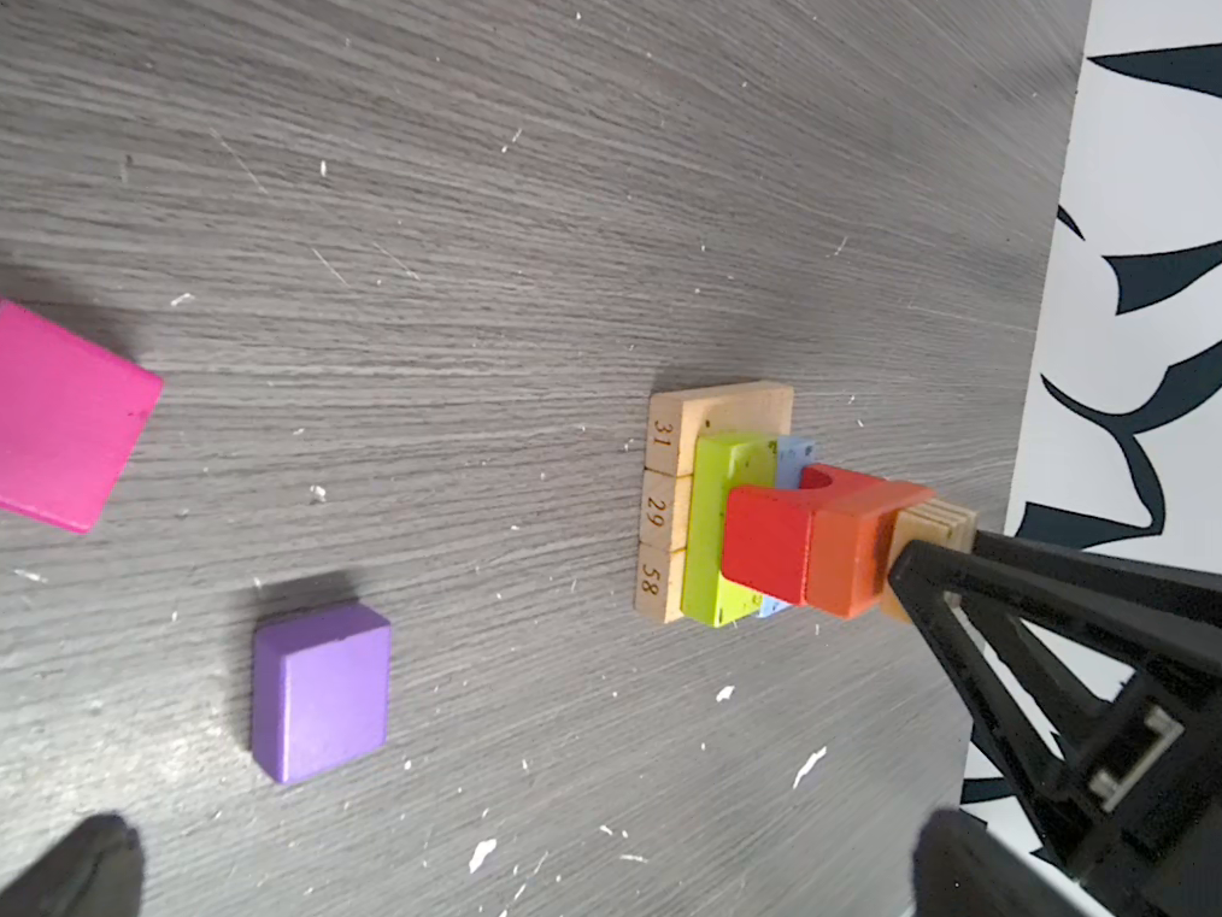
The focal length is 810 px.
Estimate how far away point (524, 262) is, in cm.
22.8
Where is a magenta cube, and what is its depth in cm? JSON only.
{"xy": [28, 417], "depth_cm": 13.5}
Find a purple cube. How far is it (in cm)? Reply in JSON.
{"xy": [321, 694], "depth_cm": 18.3}
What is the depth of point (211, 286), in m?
0.168
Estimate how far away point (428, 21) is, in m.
0.195
